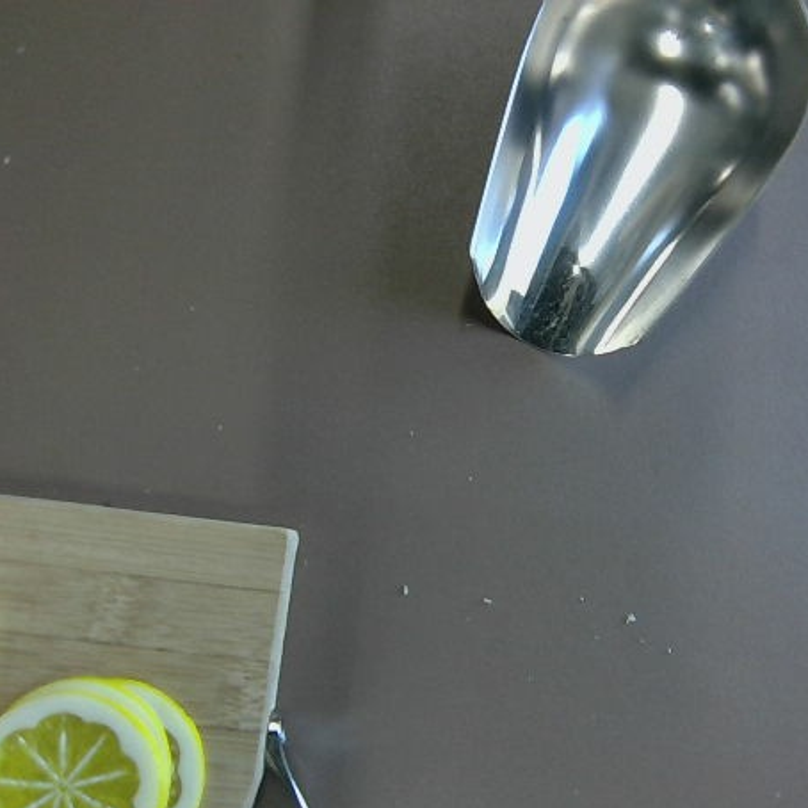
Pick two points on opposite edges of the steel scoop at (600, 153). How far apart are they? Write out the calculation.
Physical size: about 9.5 cm
Edge pixels: (500, 125), (755, 198)
Size in the image = sqrt((755 - 500)^2 + (198 - 125)^2) = 265 px
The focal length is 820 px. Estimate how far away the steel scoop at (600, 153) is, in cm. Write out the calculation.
Distance from the camera = focal length * physical size / size in the image = 820 * 9.5 / 265 = 29.4 cm
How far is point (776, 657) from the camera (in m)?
0.298
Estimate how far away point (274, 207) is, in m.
0.302
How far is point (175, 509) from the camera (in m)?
0.287
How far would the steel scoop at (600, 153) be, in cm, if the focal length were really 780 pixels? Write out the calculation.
Distance from the camera = focal length * physical size / size in the image = 780 * 9.5 / 265 = 28.0 cm
